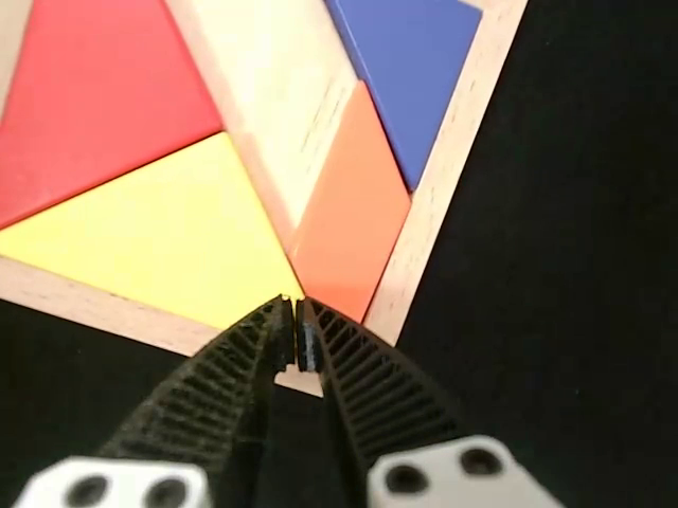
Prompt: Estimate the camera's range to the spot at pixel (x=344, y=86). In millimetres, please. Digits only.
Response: 133

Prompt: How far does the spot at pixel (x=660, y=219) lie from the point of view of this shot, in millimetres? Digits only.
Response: 144

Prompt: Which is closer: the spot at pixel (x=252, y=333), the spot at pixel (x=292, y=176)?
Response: spot at pixel (x=252, y=333)

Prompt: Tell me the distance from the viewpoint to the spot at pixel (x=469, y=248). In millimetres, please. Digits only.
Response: 141

